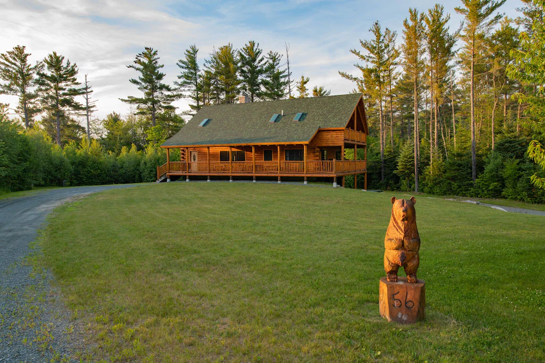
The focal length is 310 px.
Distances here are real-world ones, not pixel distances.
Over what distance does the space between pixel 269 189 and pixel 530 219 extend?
12.5m

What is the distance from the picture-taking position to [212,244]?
26.2 ft

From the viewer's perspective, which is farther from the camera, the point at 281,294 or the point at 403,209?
the point at 281,294

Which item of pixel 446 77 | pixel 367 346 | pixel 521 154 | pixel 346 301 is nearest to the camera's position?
pixel 367 346

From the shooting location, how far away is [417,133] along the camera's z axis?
27.1 metres

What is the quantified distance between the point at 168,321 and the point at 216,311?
663 mm

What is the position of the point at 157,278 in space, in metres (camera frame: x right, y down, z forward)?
(-2.13, 1.79, 5.82)

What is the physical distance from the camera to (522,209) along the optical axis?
62.8 ft

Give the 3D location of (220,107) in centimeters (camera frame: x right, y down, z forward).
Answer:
(-517, -730, 3100)

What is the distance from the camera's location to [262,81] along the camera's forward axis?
41812mm

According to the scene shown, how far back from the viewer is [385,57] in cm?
3192

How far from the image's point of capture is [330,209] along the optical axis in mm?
13359

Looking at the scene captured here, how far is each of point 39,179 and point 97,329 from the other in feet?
80.7

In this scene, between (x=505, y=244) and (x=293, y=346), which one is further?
(x=505, y=244)

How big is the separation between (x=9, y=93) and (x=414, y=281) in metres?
47.1

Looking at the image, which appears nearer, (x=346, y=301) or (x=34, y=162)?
(x=346, y=301)

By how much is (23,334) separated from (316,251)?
5.41 metres

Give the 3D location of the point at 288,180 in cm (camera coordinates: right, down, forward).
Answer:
(119, -4, 2381)

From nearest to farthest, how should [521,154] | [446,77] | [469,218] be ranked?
1. [469,218]
2. [521,154]
3. [446,77]

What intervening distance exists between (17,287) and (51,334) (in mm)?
2249

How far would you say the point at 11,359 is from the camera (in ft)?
11.4

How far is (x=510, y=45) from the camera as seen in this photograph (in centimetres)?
2712

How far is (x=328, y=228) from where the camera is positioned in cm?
985
